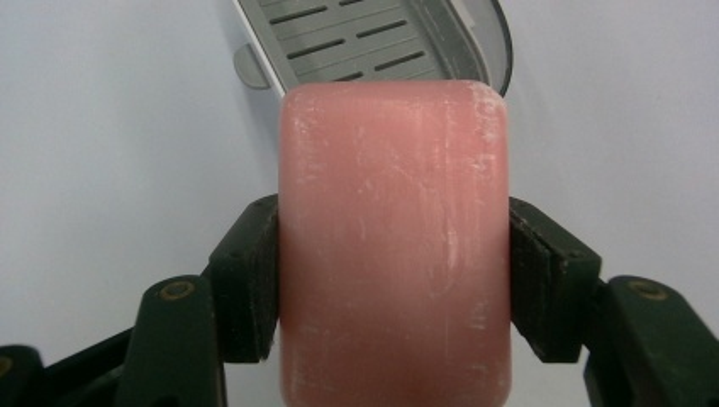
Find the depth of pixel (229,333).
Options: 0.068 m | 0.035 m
0.068 m
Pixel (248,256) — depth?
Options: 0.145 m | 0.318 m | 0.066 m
0.066 m
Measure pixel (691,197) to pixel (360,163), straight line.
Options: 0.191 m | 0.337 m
0.191 m
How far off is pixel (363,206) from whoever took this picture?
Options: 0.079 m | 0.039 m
0.079 m
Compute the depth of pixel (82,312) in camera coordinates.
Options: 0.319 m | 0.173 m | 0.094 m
0.173 m
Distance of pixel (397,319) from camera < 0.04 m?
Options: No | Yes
No
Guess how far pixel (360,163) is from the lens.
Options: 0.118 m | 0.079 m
0.079 m
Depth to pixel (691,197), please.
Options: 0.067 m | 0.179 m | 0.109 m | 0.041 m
0.179 m
